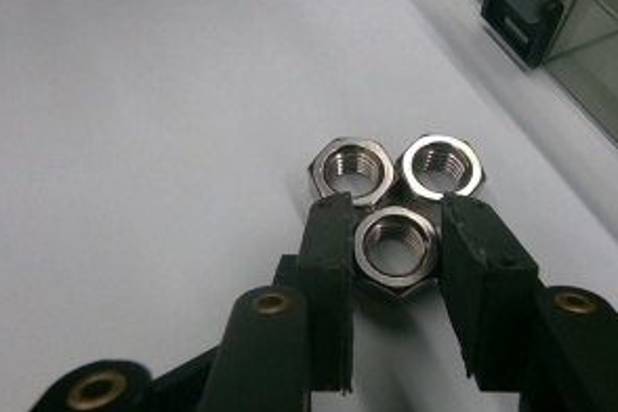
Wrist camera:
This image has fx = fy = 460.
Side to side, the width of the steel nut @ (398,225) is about 0.6 inches.
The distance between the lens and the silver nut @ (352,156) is 4.1 inches.
